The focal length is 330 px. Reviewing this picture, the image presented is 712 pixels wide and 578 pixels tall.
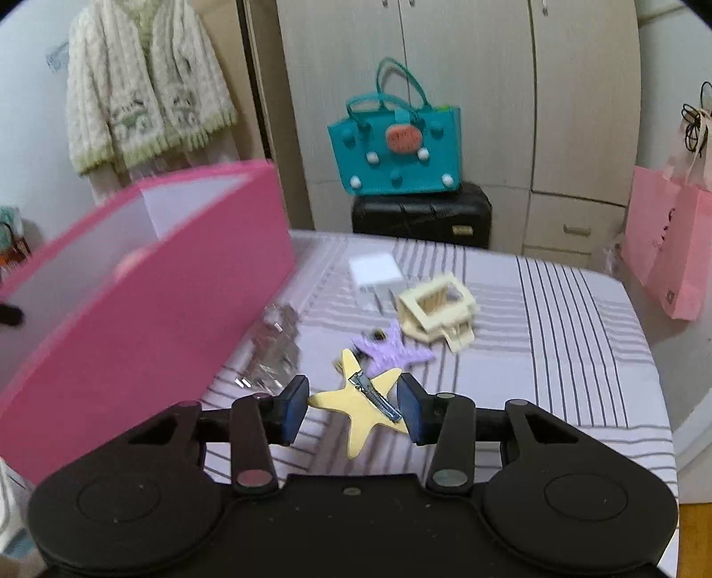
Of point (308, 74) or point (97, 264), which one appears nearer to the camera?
point (97, 264)

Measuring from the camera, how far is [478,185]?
0.889 metres

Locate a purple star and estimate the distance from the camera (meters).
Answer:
(392, 353), 0.217 meters

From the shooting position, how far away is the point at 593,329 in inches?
8.88

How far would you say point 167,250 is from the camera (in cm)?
17.0

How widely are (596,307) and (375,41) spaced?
87.4cm

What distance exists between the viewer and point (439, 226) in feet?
2.546

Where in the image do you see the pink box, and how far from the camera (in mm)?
[133, 311], 151 mm

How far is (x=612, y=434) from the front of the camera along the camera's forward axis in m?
0.154

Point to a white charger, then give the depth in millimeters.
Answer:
(376, 274), 274 millimeters

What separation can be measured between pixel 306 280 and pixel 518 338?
0.197 metres

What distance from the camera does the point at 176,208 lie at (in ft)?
1.088

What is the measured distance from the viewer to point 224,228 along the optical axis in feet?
0.711

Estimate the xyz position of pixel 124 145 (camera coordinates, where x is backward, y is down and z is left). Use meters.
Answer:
(-0.712, -0.476, 0.664)

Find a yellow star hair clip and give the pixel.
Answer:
[356, 422]

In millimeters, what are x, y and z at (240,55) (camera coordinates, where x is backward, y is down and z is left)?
(-860, -884, 390)

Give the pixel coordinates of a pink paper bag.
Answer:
(668, 248)

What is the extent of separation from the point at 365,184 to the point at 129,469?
840 millimetres

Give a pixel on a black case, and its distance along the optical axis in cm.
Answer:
(423, 218), 77.5 cm

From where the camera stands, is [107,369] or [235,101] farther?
[235,101]

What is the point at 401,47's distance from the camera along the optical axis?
690 millimetres

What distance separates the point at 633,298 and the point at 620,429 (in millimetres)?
813

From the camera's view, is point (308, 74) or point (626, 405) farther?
point (308, 74)
